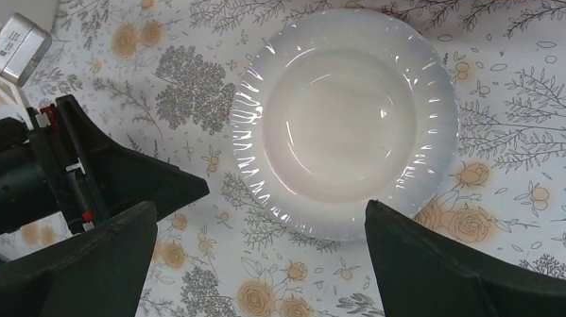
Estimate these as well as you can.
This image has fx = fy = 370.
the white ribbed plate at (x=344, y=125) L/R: Right.
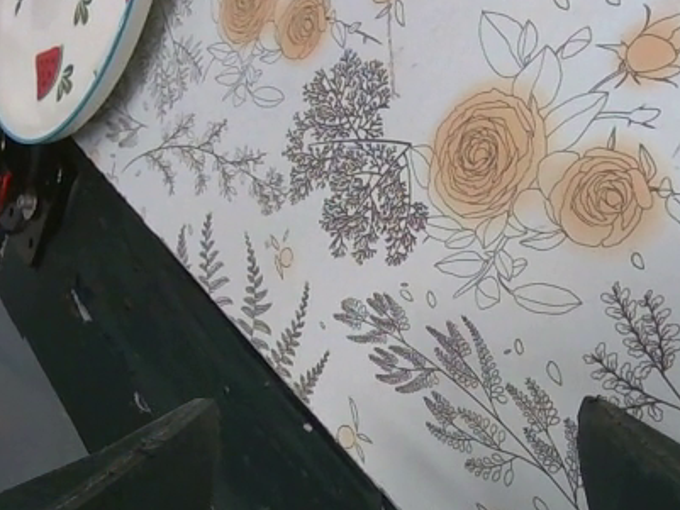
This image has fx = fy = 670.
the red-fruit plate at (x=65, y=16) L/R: Left.
